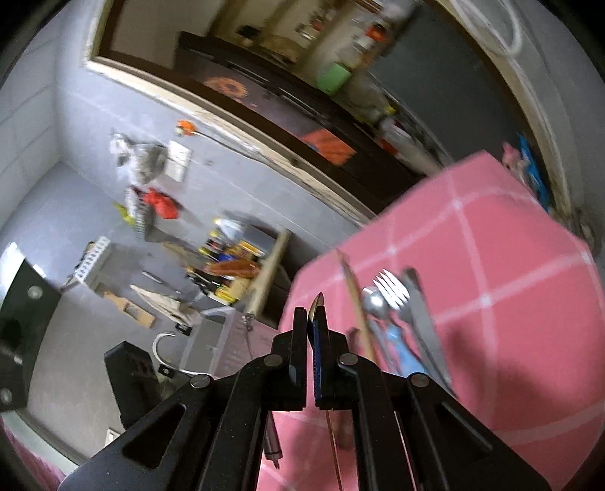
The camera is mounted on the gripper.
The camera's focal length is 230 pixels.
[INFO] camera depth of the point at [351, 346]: 258 mm
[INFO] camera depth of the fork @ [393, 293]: 233 mm
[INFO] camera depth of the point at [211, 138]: 636 mm
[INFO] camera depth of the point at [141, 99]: 525 mm
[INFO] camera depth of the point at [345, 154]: 1401 mm
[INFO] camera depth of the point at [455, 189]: 204 mm
